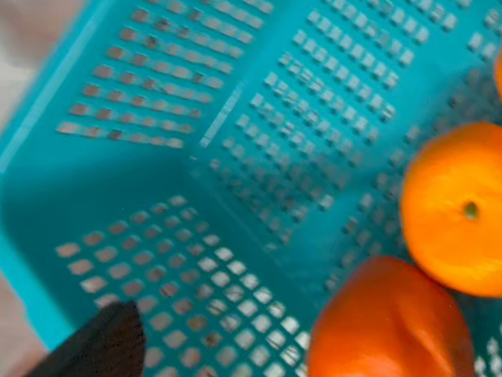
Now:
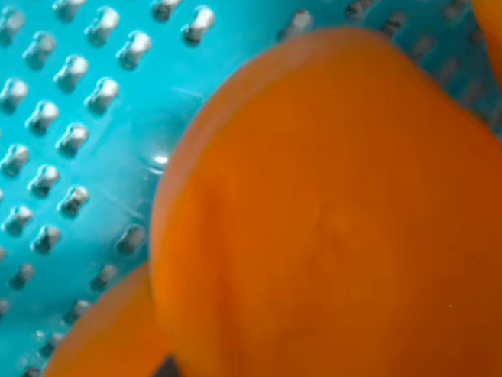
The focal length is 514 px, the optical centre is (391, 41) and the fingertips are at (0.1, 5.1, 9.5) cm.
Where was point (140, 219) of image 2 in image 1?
[417, 121]
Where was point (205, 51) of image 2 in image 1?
[450, 36]
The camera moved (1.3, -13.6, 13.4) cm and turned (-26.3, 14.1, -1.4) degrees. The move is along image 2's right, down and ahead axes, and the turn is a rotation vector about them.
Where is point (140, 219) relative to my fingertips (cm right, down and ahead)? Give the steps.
In image 1: (417, 121)
Lens distortion: small
With the camera's turn undone = (417, 121) rotated by (26.3, -14.1, 1.4) degrees = (286, -124)
Parallax in y = -124 - 219 = -343 px
Pixels from centre = -124 - 41 = -165 px
Depth = (focal length * move down - pixels from centre * move ahead) / parallax = (514 * (-13.6) - (-165) * 13.4) / (-343) = (-6990.4 - (-2211)) / (-343) = -4779.4 / (-343) = 13.9 cm
Right of the camera ~ -6.8 cm
Down from the camera ~ 4.5 cm
From the fingertips = (right, down, depth) - fingertips = (-6.8, 4.5, 13.9) - (0.1, 5.1, 9.5) = (-6.9, -0.6, 4.4) cm
Between the fingers? no
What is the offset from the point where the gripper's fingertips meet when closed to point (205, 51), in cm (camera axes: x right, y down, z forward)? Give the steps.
In image 1: (450, 36)
Lens distortion: small
With the camera's turn undone = (450, 36) rotated by (26.3, -14.1, 1.4) degrees = (323, -221)
Parallax in y = -221 - 51 = -272 px
Pixels from centre = -221 - 41 = -262 px
Depth = (focal length * move down - pixels from centre * move ahead) / parallax = (514 * (-13.6) - (-262) * 13.4) / (-272) = (-6990.4 - (-3510.8)) / (-272) = -3479.6 / (-272) = 12.8 cm
Right of the camera = (x - centre x) * depth / focal length = (205 - 391) * 12.8 / 514 = -4.6 cm
Down from the camera = (y - centre y) * depth / focal length = (51 - 41) * 12.8 / 514 = 0.2 cm
From the fingertips = (right, down, depth) - fingertips = (-4.6, 0.2, 12.8) - (0.1, 5.1, 9.5) = (-4.7, -4.9, 3.3) cm
Between the fingers? no
